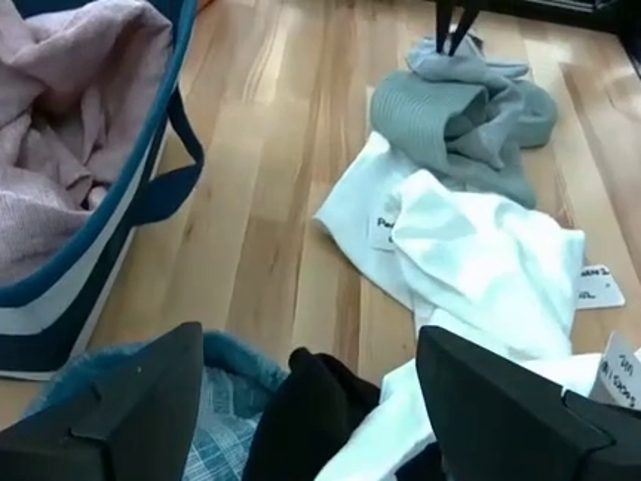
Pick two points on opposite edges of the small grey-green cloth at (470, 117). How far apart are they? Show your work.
Physical span ≈ 15.2 cm
Opposite edges: (389, 77), (527, 146)
Span in pixels = sqrt((527 - 389)^2 + (146 - 77)^2) = 154 px
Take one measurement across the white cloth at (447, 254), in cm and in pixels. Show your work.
Physical span ≈ 19.2 cm
Opposite edges: (328, 197), (573, 315)
Span in pixels = sqrt((573 - 328)^2 + (315 - 197)^2) = 272 px
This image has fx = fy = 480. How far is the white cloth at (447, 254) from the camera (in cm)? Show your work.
Depth = focal length * physical span / span in pixels = 480 * 19.2 / 272 = 33.9 cm
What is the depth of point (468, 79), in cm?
41.3
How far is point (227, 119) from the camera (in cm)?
43.5
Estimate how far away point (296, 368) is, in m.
0.194
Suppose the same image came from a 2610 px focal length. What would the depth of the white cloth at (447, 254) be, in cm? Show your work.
Depth = focal length * physical span / span in pixels = 2610 * 19.2 / 272 = 184.2 cm
